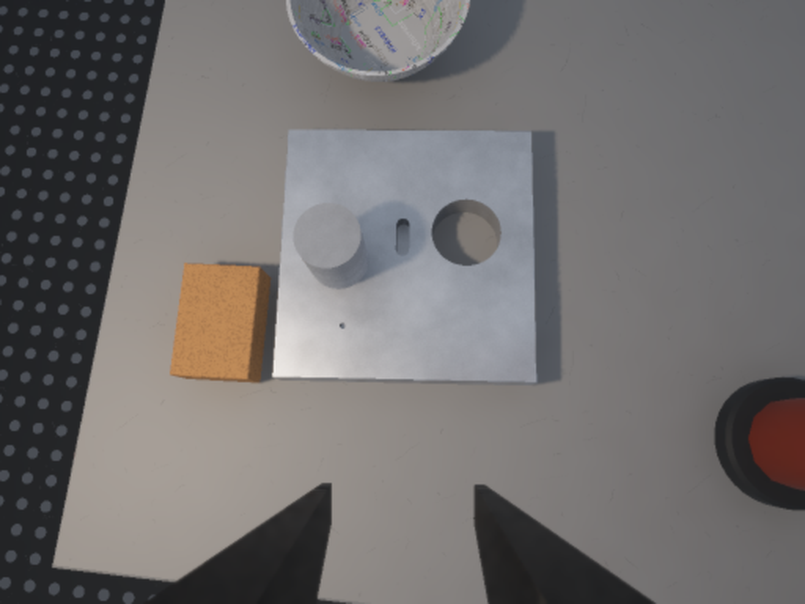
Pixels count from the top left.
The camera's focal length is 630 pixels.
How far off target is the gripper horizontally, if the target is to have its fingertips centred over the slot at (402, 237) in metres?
0.157
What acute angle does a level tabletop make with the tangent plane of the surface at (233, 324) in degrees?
0
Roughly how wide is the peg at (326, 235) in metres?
0.044
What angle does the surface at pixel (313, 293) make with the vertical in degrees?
89
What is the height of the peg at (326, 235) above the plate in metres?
0.059
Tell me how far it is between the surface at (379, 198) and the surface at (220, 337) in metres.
0.153
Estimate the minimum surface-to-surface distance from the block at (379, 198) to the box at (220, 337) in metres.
0.013
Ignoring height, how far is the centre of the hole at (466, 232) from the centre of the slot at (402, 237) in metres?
0.047
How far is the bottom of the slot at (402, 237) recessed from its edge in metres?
0.014
